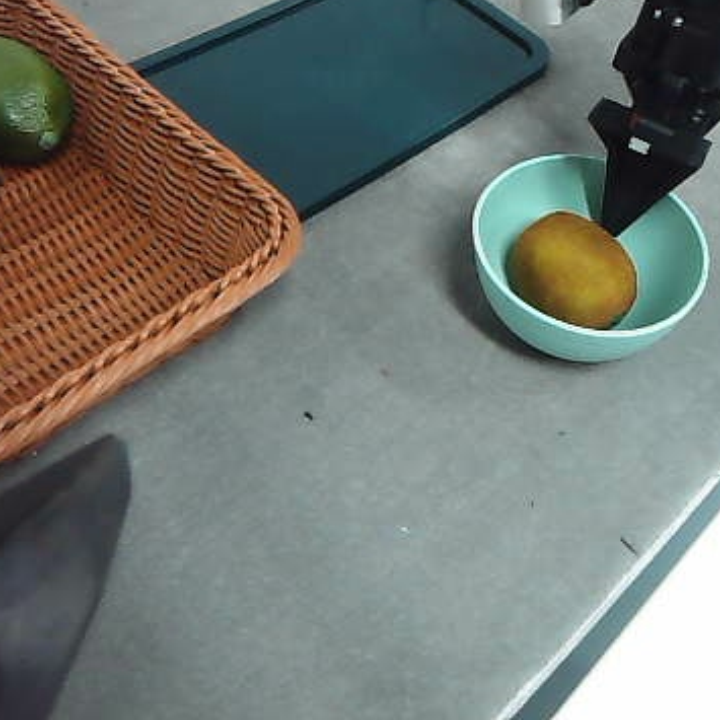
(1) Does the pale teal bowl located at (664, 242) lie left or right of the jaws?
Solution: Going by the photo, right.
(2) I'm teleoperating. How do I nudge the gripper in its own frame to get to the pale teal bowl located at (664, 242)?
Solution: Move 0.102 metres right, 0.107 metres down and 0.359 metres forward.
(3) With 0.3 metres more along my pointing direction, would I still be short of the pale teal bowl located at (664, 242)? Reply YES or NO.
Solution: YES
